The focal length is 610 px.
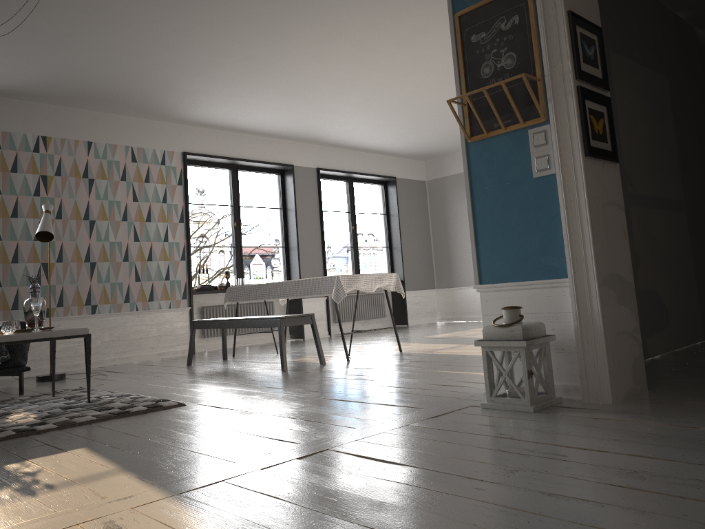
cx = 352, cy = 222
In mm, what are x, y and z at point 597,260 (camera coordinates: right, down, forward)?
(1179, 182, 2926)

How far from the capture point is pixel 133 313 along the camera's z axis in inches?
285

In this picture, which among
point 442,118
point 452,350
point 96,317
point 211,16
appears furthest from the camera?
point 442,118

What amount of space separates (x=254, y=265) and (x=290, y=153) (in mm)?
37071

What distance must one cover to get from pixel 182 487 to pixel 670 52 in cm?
542

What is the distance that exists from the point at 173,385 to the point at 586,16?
385 cm

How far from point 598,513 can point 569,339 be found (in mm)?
1560

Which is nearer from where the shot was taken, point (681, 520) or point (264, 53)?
point (681, 520)

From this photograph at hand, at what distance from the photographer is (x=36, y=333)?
384cm

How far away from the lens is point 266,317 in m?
5.37

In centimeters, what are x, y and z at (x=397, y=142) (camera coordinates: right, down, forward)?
(73, -131, 988)

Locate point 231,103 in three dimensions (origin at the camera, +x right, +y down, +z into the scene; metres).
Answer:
(-1.46, -1.44, 7.38)

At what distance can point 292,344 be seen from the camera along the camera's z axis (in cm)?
812

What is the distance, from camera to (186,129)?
319 inches

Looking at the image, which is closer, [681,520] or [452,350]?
[681,520]

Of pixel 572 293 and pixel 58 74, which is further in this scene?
pixel 58 74

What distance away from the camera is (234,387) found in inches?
173

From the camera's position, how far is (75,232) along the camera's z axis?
22.8 feet

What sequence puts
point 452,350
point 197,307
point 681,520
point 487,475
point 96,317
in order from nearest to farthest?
1. point 681,520
2. point 487,475
3. point 452,350
4. point 96,317
5. point 197,307

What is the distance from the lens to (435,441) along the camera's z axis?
7.85 feet

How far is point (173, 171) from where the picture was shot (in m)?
7.90

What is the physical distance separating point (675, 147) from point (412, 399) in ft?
11.4

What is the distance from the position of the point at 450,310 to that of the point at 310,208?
11.1 feet
